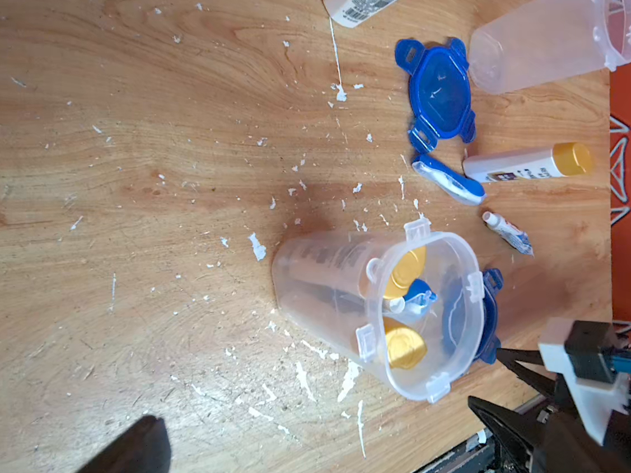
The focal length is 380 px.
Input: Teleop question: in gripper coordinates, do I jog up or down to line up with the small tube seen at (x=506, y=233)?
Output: The gripper should go down.
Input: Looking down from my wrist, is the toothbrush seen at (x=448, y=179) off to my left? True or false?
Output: false
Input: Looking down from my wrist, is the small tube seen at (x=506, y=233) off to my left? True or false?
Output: false
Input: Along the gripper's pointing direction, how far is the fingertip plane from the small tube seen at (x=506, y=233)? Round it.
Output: Looks like 32 centimeters.
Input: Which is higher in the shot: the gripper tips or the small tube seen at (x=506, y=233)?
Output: The small tube seen at (x=506, y=233) is higher in the shot.
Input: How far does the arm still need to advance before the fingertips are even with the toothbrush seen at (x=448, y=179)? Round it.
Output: The toothbrush seen at (x=448, y=179): 30 centimeters.
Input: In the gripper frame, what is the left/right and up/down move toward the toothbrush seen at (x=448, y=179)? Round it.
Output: It's 10 centimeters to the right and 5 centimeters down.
